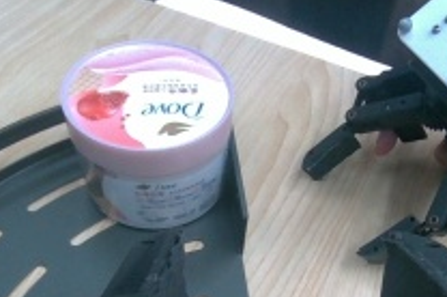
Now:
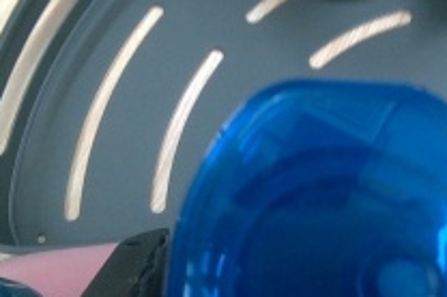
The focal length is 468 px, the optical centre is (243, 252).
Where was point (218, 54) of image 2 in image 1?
[42, 269]
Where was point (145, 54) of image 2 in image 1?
out of view
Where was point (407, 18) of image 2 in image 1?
[200, 246]
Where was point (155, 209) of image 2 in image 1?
out of view
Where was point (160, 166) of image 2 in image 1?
out of view
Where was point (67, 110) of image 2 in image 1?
out of view
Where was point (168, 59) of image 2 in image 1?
out of view
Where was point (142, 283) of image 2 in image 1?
on the gripper
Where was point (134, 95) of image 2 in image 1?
out of view
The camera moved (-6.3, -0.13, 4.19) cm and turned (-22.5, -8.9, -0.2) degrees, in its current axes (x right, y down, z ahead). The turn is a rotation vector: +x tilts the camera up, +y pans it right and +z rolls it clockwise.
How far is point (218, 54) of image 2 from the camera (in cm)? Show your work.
In image 1: (42, 269)
Lens distortion: small
Corrected for the turn = (42, 269) rotated by (22.5, 8.9, 0.2) degrees = (114, 81)
Shift in x = 114 - 218 = -104 px
Pixels from centre = 114 - 243 = -129 px
Depth = (focal length · move right - pixels from centre · move ahead) / shift = (468 · (-6.3) - (-129) · 4.19) / (-104) = (-2948.4 - (-540.51)) / (-104) = -2407.89 / (-104) = 23.2 cm
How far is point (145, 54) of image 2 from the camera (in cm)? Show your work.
In image 1: out of view, so can't triangulate
Estimated depth ≈ 23.2 cm
